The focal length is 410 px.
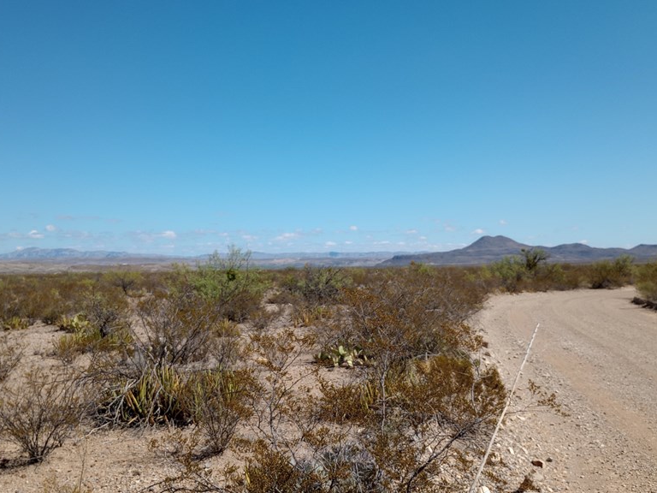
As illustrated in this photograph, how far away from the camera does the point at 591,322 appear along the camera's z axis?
16060mm

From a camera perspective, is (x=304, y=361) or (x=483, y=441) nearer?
(x=483, y=441)

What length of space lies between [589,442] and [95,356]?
24.0ft

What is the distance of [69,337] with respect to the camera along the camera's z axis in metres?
10.7

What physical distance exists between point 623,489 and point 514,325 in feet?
37.8

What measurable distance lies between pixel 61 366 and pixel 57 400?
1.55 m

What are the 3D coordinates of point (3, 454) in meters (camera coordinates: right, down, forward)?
(-4.14, 2.67, 4.89)

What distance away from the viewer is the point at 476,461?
4983 millimetres

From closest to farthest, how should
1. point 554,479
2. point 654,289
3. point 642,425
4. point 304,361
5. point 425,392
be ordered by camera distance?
1. point 425,392
2. point 554,479
3. point 642,425
4. point 304,361
5. point 654,289

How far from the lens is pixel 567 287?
1302 inches

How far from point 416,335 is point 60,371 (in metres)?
7.15

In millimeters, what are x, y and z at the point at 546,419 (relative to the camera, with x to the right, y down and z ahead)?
(3364, 2714, 6777)

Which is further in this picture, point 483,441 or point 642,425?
point 642,425

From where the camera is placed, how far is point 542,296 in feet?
90.0

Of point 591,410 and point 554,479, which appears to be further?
point 591,410

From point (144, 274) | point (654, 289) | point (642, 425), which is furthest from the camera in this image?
point (144, 274)

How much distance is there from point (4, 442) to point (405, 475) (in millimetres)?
5459

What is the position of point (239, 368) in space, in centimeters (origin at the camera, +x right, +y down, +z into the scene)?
(-160, 219, 725)

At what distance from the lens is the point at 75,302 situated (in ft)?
49.8

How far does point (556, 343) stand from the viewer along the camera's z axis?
12473mm

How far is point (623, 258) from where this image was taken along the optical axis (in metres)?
38.3

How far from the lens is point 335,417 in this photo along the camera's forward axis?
4.33 metres

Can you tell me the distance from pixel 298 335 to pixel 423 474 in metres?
9.08
